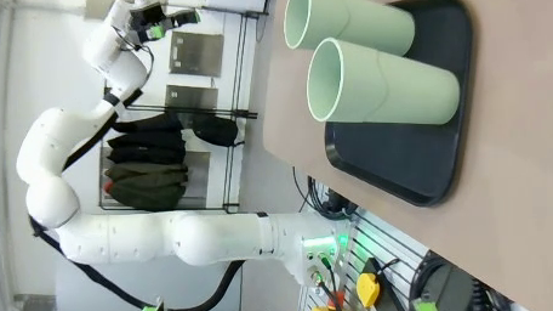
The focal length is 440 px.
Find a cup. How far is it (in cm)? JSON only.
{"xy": [357, 83], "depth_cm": 41.4}
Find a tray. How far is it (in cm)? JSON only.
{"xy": [405, 159], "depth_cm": 57.4}
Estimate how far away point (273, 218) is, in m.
1.03
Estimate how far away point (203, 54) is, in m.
4.21
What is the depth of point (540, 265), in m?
0.36
